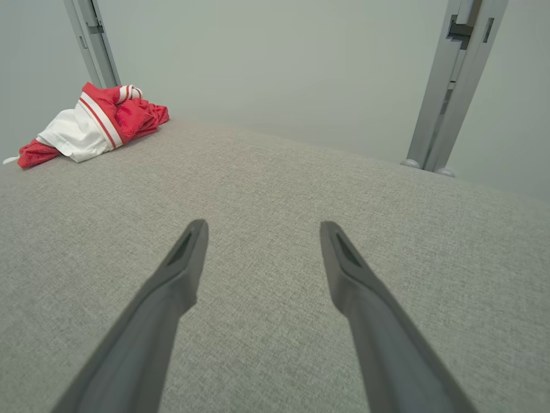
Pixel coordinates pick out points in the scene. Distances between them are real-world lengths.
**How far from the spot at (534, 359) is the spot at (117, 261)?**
around 0.271 m

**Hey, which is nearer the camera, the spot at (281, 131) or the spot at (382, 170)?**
the spot at (382, 170)

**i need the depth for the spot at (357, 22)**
around 0.531 m

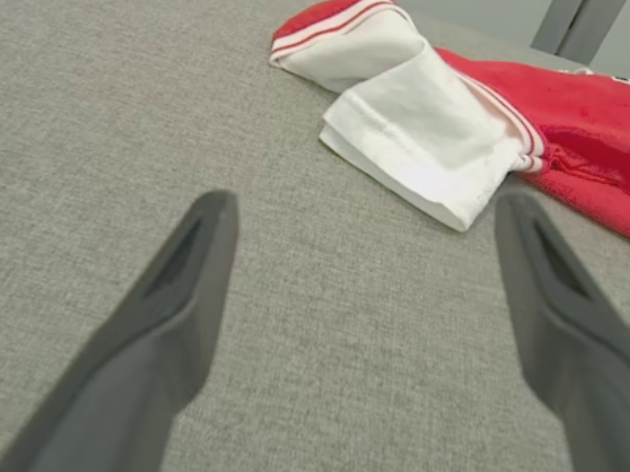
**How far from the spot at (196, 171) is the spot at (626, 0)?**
around 0.615 m

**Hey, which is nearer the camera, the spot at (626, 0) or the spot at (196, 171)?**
the spot at (196, 171)

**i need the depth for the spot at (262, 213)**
around 0.237 m

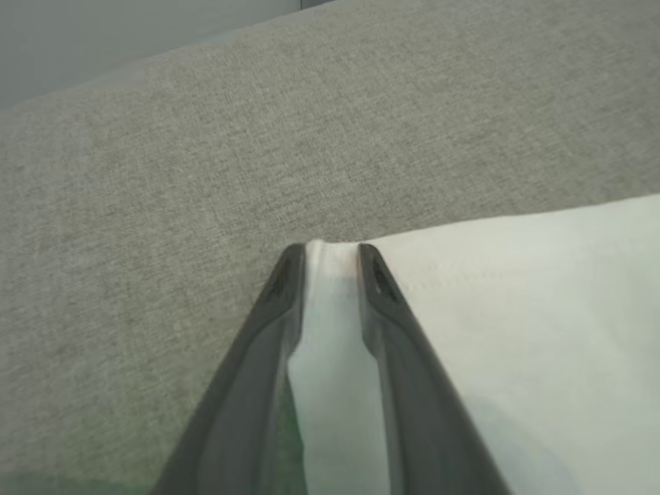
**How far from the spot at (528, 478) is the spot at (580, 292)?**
around 0.051 m

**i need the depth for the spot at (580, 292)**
around 0.095 m

